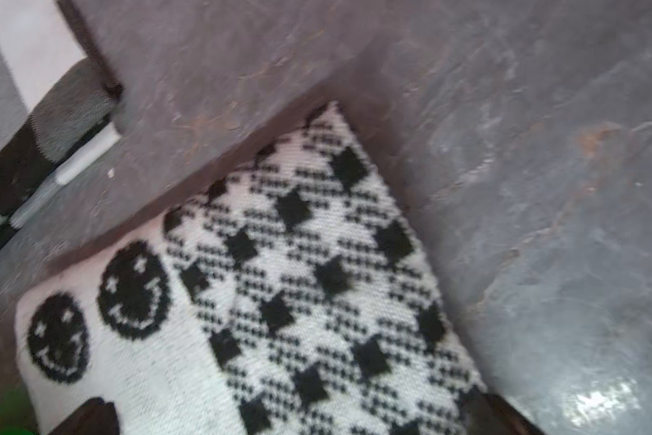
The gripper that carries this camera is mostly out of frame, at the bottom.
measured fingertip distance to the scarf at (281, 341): 138 mm
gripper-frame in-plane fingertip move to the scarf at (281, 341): 6 mm to the left, then 83 mm down
